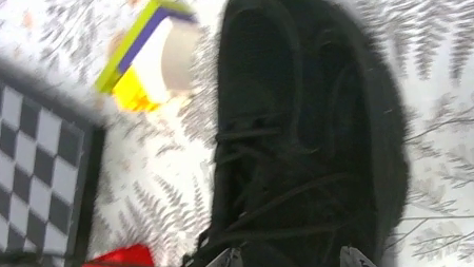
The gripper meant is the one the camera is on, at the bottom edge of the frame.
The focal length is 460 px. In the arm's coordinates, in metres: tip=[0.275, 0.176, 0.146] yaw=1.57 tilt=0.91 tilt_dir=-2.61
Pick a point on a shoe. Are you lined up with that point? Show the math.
Shoe: at (312, 170)
Spot straight below the gripper: (426, 205)
Offset right in the image ≈ -0.033 m
Offset up in the image ≈ 0.024 m
Image right, in the arm's axes = (cos(yaw), sin(yaw)) = (cos(1.57), sin(1.57)) = (0.001, 1.000)
Image up, in the arm's axes = (-sin(yaw), cos(yaw)) = (-1.000, 0.001)
Move = offset right · image right + offset up · image up = -0.033 · (0.001, 1.000) + 0.024 · (-1.000, 0.001) = (-0.024, -0.033) m
New position = tip + move = (0.275, 0.176) + (-0.024, -0.033) = (0.251, 0.143) m
Distance to move = √((-0.024)² + (-0.033)²) = 0.041 m
Lined up (within 0.02 m)? 0.041 ≥ 0.02, so no
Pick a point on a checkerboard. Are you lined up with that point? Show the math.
Checkerboard: at (20, 142)
Spot straight below the gripper: (426, 205)
Offset right in the image ≈ -0.410 m
Offset up in the image ≈ 0.041 m
Image right, in the arm's axes = (cos(yaw), sin(yaw)) = (cos(1.57), sin(1.57)) = (0.001, 1.000)
Image up, in the arm's axes = (-sin(yaw), cos(yaw)) = (-1.000, 0.001)
Move = offset right · image right + offset up · image up = -0.410 · (0.001, 1.000) + 0.041 · (-1.000, 0.001) = (-0.041, -0.410) m
New position = tip + move = (0.275, 0.176) + (-0.041, -0.410) = (0.234, -0.234) m
Distance to move = √((-0.041)² + (-0.410)²) = 0.412 m
Lined up (within 0.02 m)? 0.412 ≥ 0.02, so no
